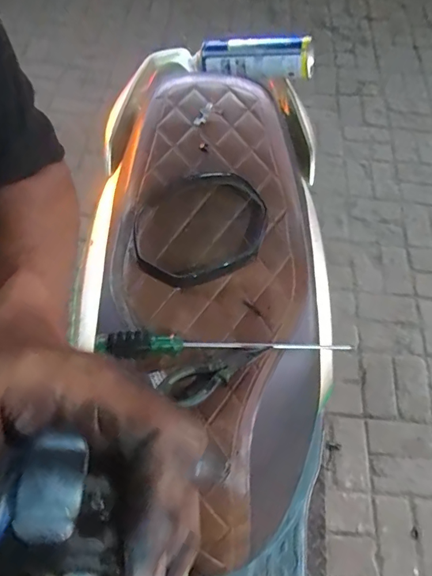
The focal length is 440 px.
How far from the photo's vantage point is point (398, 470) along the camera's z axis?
127.3 centimetres

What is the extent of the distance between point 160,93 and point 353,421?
1.09 metres

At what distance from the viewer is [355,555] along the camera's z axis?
1147 millimetres

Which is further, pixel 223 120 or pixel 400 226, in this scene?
pixel 400 226

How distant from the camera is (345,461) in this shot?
1286mm

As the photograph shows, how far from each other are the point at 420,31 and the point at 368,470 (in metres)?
2.05

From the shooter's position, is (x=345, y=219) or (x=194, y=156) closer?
(x=194, y=156)

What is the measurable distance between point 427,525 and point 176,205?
1.14m

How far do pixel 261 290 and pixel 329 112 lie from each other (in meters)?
1.64

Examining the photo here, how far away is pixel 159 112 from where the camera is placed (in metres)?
0.69

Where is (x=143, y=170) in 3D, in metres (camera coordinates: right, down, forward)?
(-0.107, -0.172, 0.647)

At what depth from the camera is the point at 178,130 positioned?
2.227 feet

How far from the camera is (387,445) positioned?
4.308ft

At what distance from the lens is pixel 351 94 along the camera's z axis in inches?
86.31

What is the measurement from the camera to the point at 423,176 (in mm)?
1825

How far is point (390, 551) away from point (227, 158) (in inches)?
43.51

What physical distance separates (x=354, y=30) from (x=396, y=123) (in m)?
0.47

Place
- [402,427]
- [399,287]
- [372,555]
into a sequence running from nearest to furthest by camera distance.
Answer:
[372,555], [402,427], [399,287]

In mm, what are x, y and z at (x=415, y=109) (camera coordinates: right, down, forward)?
(886, -794, 1957)

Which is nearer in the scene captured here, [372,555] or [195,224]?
[195,224]

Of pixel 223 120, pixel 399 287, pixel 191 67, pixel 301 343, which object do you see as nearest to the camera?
pixel 301 343

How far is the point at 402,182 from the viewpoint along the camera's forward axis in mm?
1845

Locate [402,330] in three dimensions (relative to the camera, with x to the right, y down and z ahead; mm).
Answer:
(634, 144, 1500)
